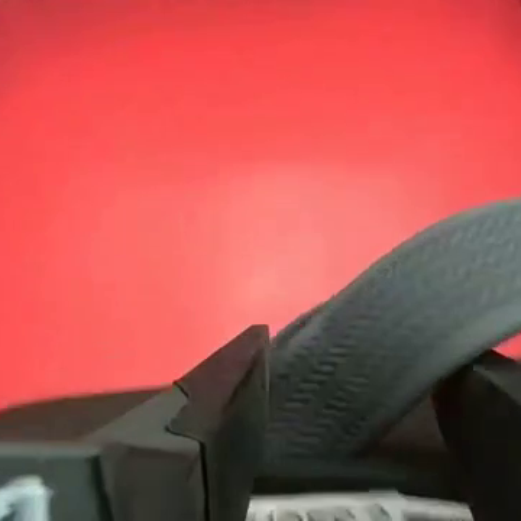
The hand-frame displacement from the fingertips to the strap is three centimetres right, two centimetres up and one centimetre back.
